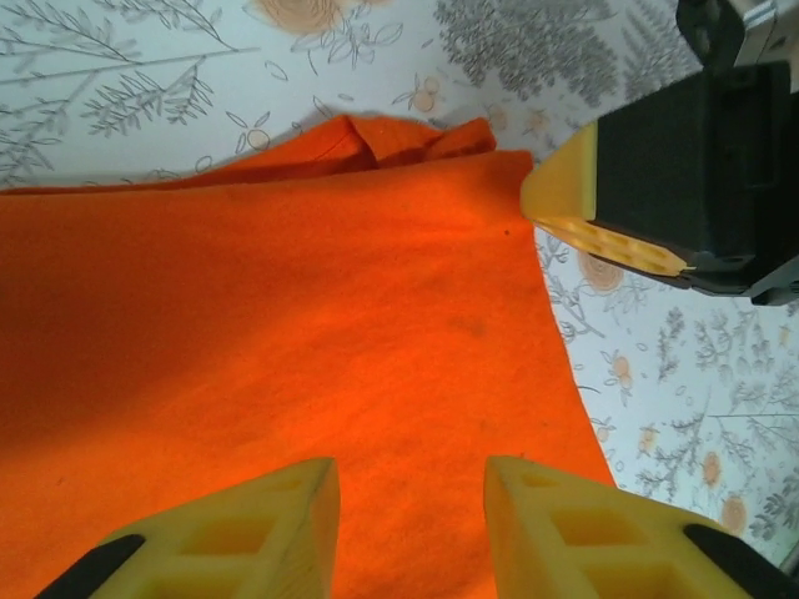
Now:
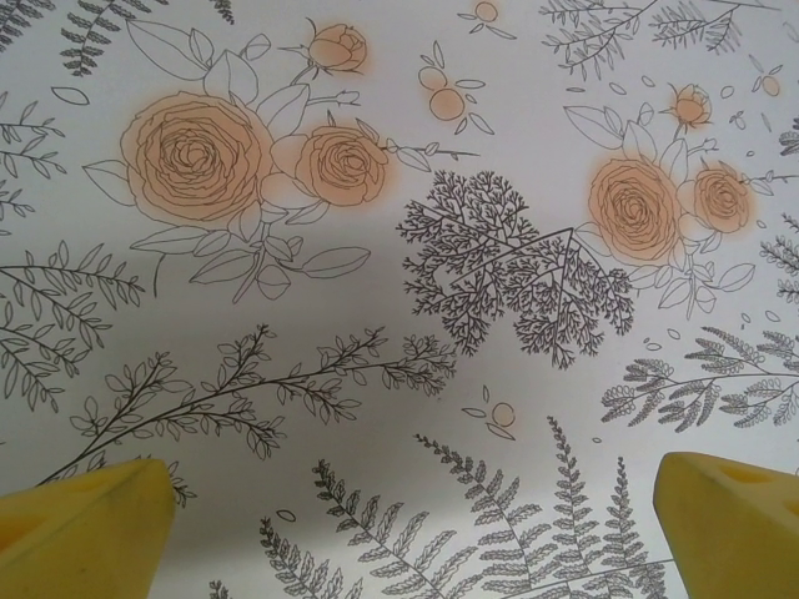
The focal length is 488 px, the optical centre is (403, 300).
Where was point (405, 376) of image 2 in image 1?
out of view
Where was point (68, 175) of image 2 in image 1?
out of view
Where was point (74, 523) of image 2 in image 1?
on the gripper
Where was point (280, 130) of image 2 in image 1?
out of view
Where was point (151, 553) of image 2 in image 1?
on the gripper
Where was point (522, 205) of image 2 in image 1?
out of view
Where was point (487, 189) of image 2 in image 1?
out of view
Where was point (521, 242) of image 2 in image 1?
out of view
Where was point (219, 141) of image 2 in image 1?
out of view
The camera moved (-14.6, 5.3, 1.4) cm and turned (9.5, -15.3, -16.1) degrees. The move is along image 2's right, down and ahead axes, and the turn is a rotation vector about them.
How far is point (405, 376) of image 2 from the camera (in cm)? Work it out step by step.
In image 1: out of view, so can't triangulate
Depth ≈ 14.1 cm
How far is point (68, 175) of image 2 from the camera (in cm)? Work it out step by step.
In image 1: out of view, so can't triangulate
Depth ≈ 12.7 cm
